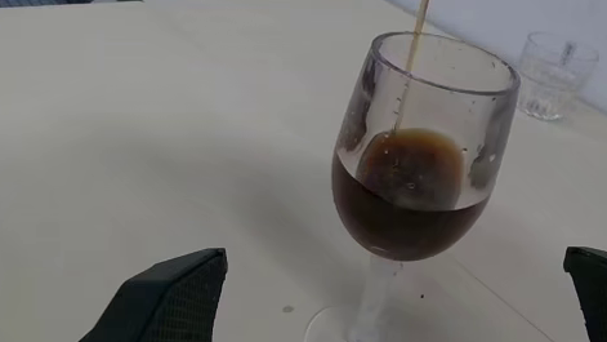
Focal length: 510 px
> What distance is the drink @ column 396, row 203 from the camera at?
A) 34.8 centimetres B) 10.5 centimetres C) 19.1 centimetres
C)
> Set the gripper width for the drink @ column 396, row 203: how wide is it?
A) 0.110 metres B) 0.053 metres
B)
